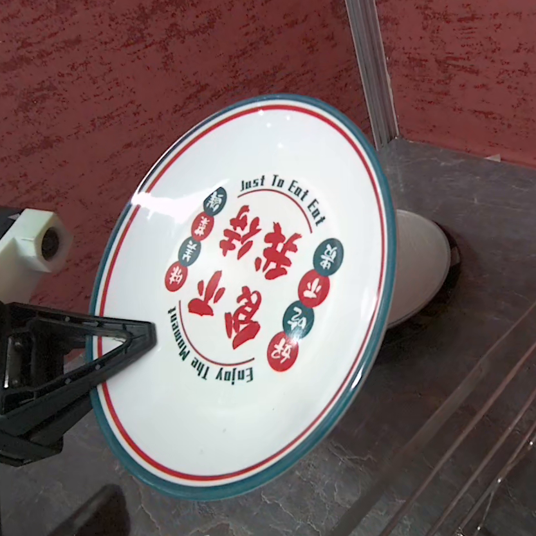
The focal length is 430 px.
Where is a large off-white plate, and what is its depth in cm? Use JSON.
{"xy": [252, 243], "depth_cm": 24.4}
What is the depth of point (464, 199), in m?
0.59
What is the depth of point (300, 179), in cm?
23.8
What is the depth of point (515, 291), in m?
0.45
